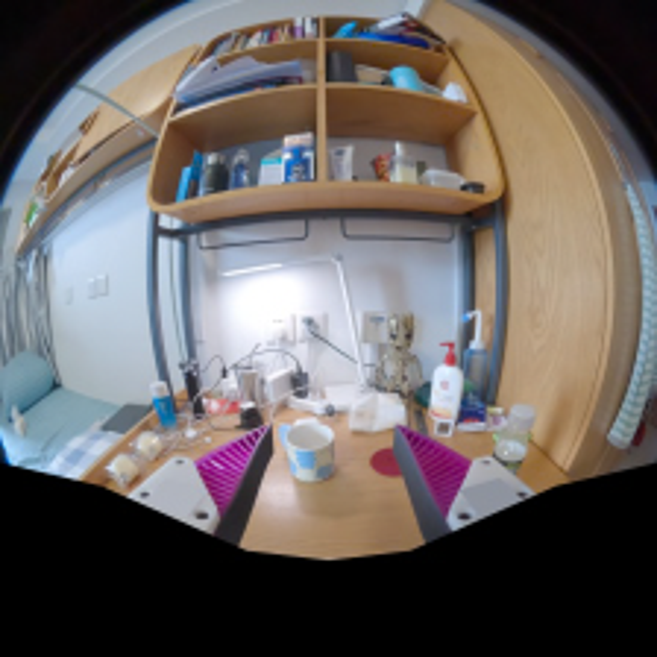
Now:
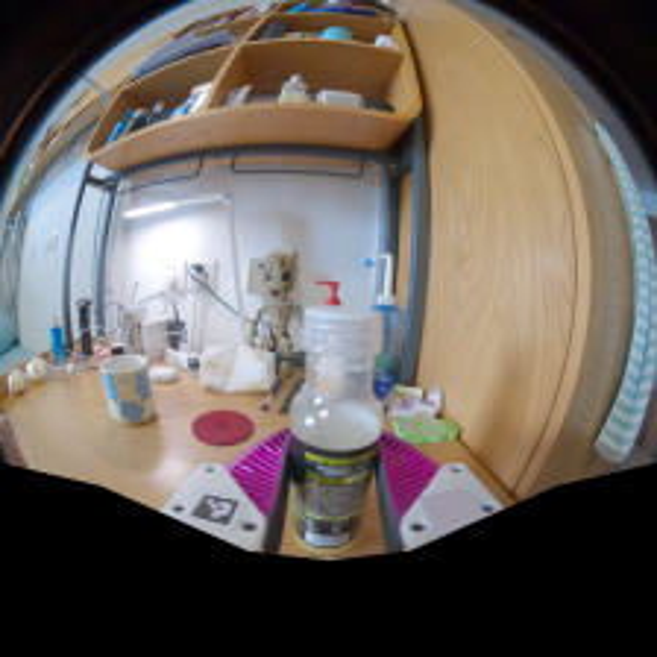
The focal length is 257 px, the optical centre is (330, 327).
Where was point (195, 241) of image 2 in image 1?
[299, 295]
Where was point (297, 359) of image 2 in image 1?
[412, 394]
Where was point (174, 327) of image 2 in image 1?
[299, 379]
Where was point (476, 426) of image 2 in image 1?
[542, 431]
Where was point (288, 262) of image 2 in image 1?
[410, 324]
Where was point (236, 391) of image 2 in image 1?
[380, 430]
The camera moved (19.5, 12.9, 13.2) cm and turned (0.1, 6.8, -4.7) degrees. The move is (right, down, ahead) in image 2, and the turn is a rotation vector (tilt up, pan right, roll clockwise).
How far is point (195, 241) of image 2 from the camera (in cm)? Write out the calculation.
Same point in image 1: (299, 295)
Lens distortion: too large to triangulate
Estimated depth ≈ 59.3 cm
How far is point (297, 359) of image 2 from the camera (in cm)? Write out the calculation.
Same point in image 1: (412, 394)
Lens distortion: small
Without the rotation = (412, 394) rotated by (-0.1, -6.8, 4.7) degrees = (374, 398)
Disparity in x = 374 - 297 = 77 px
Pixels from centre = 374 - 330 = 44 px
Depth = (focal length * move right - pixels from centre * move ahead) / disparity = (257 * 19.5 - 44 * 13.2) / 77 = (5011.5 - 580.8) / 77 = 4430.7 / 77 = 57.5 cm
